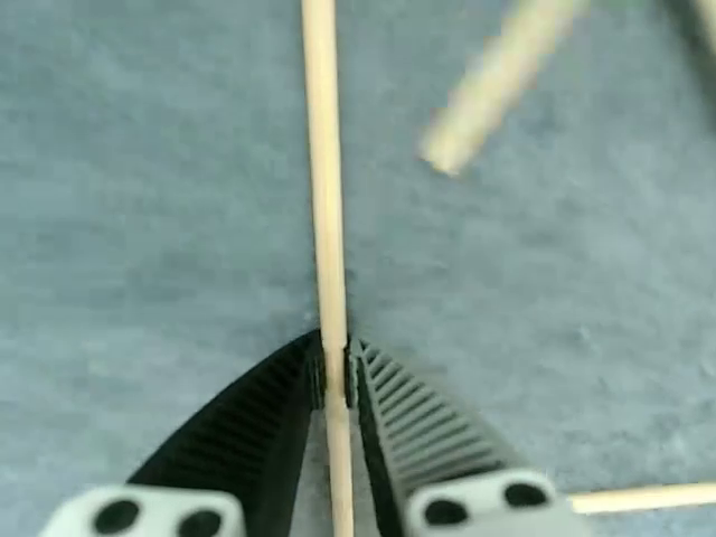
Range to the point at (375, 348)? Roughly 4.6 in from the viewpoint.
What is the true 3D distance from the point at (375, 348) to the point at (484, 298)? Looks like 1.1 in.
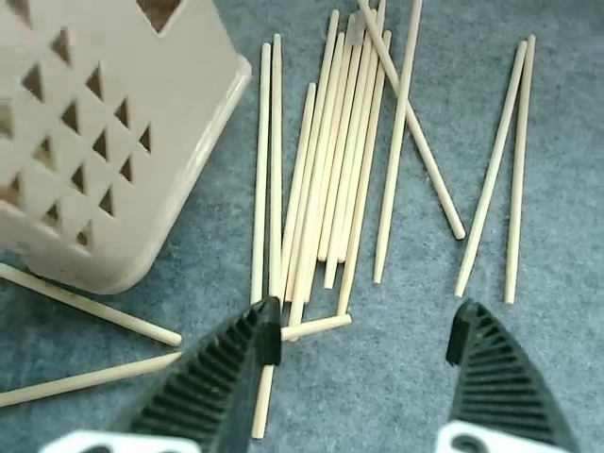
Range to the point at (409, 327)? Roughly 8.4 in from the viewpoint.
What is the true 3D distance from the point at (274, 377) to the point at (409, 327)? Looks like 2.8 in.
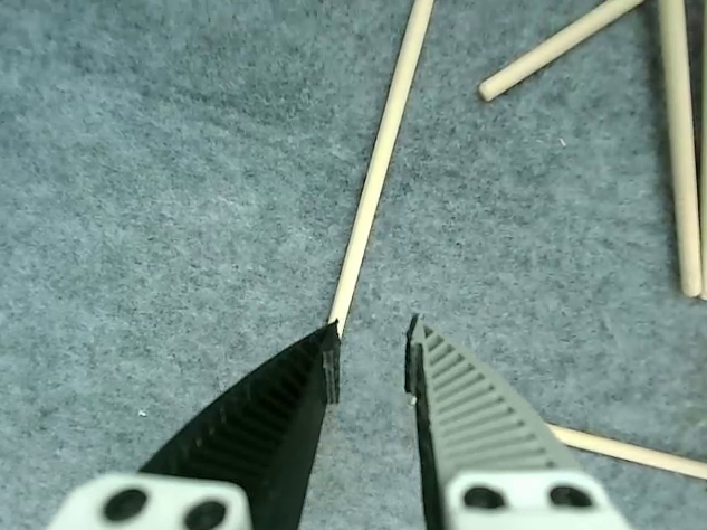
Range to the point at (426, 142)? Roughly 6.1 in from the viewpoint.
What is the true 3D distance from the point at (537, 458) to the point at (426, 142)? Looks like 3.9 in.
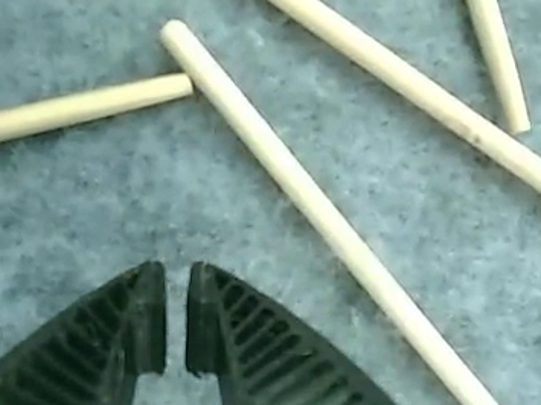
Range to the point at (532, 102)? Roughly 5.8 in from the viewpoint.
What is the true 3D distance from the point at (285, 102) to the point at (532, 102)? Looks like 2.1 in.
